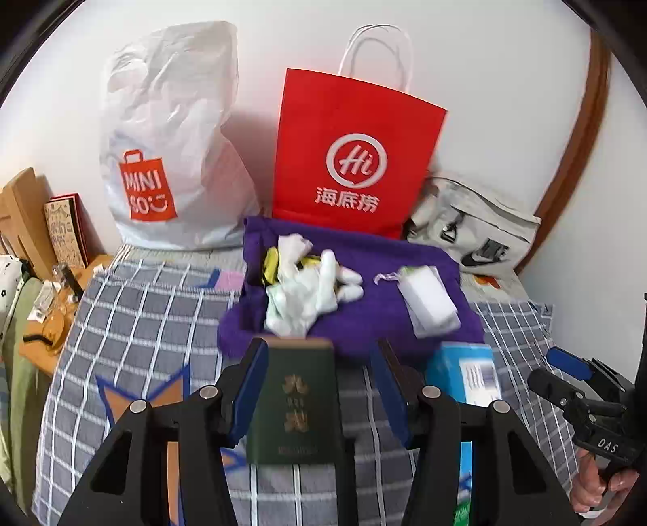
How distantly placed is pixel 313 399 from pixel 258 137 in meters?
0.408

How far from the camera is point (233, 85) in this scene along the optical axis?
0.211 metres

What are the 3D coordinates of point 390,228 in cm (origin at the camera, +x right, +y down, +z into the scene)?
(11.9, -9.0, 40.3)

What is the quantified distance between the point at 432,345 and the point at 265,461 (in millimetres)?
231

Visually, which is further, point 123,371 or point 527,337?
point 527,337

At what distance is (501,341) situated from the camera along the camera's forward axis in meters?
0.338

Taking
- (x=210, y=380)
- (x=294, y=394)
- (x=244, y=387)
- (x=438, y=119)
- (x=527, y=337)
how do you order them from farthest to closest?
(x=527, y=337)
(x=438, y=119)
(x=210, y=380)
(x=294, y=394)
(x=244, y=387)

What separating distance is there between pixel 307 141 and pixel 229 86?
13.0 cm

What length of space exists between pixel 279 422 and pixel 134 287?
0.273 meters

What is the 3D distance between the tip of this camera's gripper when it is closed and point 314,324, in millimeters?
173

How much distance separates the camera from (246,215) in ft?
1.153

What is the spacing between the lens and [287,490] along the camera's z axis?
0.174 metres

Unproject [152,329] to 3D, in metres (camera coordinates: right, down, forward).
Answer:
(-0.207, 0.060, 0.254)

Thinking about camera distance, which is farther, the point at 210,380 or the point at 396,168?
the point at 396,168

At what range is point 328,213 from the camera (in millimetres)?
382

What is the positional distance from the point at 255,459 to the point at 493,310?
0.467 metres

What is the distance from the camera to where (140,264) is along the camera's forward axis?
306 millimetres

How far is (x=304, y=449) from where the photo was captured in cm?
15.9

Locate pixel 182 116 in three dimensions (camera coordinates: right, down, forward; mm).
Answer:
(-143, -173, 189)

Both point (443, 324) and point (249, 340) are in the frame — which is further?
point (443, 324)

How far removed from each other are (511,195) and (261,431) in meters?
0.711

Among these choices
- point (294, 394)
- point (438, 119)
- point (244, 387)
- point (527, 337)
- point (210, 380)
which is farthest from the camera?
point (527, 337)

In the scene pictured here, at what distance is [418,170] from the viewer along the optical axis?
1.067 ft

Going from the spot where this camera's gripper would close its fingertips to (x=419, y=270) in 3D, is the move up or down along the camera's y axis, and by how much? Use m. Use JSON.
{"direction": "up", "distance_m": 0.049}

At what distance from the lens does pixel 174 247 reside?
328 mm

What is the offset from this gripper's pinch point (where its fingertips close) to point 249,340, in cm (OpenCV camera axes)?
(-7.1, 2.5, 11.0)

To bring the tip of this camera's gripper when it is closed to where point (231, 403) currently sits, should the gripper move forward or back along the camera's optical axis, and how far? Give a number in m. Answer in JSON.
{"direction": "back", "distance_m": 0.060}
